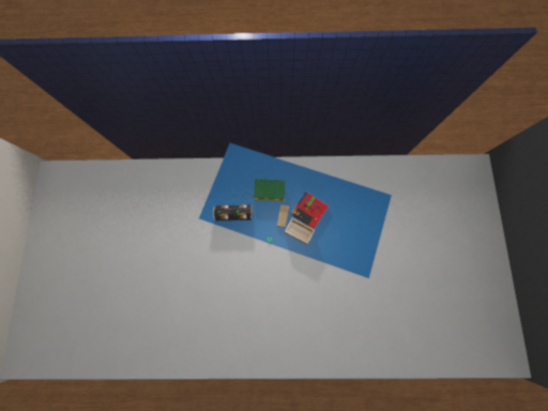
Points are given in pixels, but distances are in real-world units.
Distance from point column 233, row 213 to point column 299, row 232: 0.23 meters
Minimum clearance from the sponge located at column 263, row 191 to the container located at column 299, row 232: 0.07 meters
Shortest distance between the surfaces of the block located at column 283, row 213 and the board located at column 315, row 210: 0.01 meters
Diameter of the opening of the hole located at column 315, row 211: 0.04 meters
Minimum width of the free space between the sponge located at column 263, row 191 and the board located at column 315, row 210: 0.05 meters
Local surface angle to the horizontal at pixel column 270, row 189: 0°
